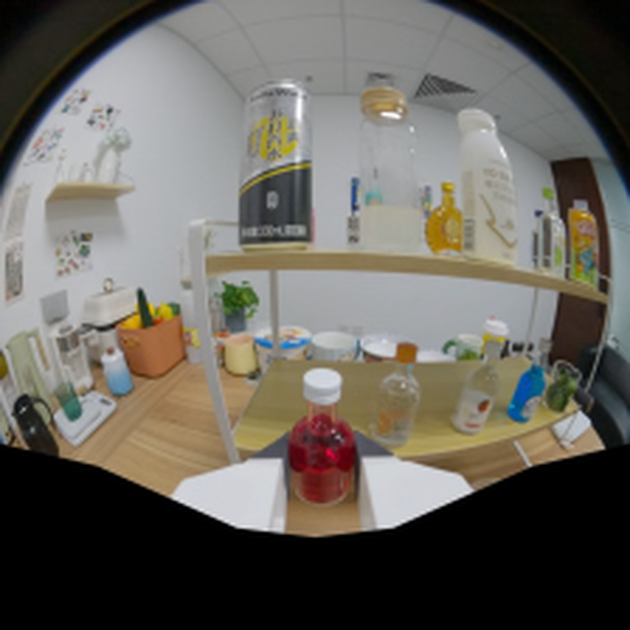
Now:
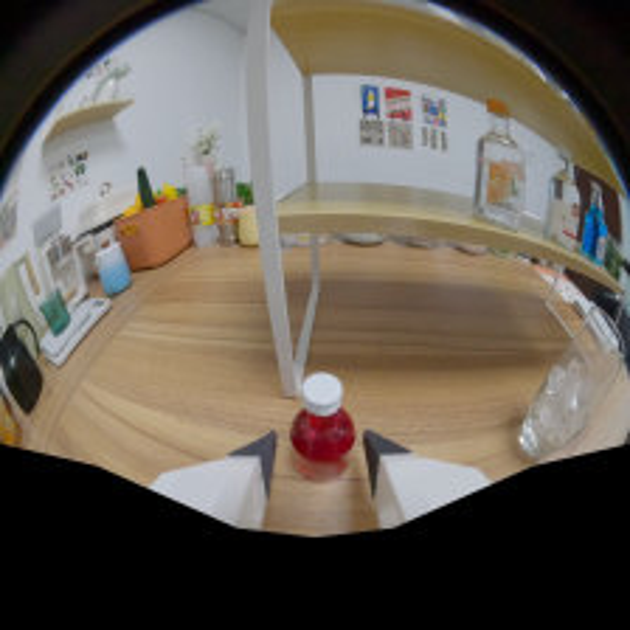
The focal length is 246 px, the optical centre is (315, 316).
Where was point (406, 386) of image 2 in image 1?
[335, 513]
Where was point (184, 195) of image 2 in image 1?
[178, 315]
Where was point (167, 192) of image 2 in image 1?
[163, 313]
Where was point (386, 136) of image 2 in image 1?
hidden
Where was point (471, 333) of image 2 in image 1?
hidden
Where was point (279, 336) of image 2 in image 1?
hidden
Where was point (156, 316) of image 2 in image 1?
[158, 433]
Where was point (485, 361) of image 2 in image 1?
hidden
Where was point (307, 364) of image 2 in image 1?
hidden
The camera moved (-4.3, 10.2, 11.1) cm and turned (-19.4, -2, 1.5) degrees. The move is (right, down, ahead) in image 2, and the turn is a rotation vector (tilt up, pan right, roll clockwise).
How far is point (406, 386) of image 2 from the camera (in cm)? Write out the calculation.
Same point in image 1: (335, 513)
Lens distortion: too large to triangulate
Depth by eye ≈ 21.7 cm
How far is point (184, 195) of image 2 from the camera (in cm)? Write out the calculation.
Same point in image 1: (178, 315)
Lens distortion: too large to triangulate
Depth by eye ≈ 51.5 cm
